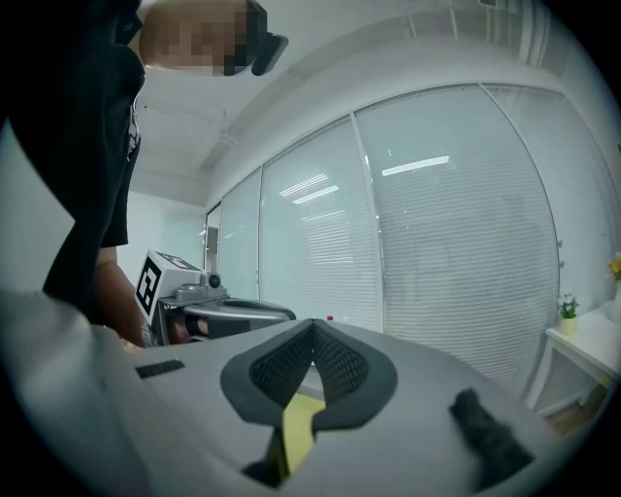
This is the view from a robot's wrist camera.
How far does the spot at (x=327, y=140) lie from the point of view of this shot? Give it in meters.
1.081
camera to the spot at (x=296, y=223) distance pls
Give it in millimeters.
1186
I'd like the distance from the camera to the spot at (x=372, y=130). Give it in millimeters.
861
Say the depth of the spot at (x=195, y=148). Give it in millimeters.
2082
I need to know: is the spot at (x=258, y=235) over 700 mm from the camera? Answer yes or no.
Yes.
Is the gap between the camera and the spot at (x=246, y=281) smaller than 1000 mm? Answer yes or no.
No.
